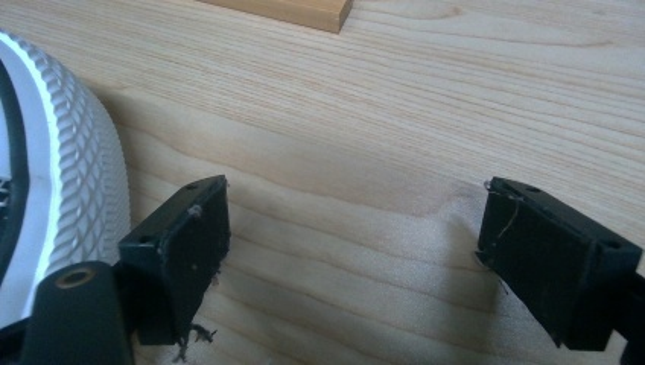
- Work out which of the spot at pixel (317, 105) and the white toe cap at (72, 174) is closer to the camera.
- the white toe cap at (72, 174)
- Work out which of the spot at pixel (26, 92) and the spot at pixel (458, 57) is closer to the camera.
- the spot at pixel (26, 92)
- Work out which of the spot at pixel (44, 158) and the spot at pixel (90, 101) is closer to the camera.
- the spot at pixel (44, 158)
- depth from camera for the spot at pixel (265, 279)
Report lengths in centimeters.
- 9.9 cm
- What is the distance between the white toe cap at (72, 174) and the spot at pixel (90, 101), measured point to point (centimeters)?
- 3.2 cm
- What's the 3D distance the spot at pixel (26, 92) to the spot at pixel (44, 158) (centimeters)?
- 2.1 cm
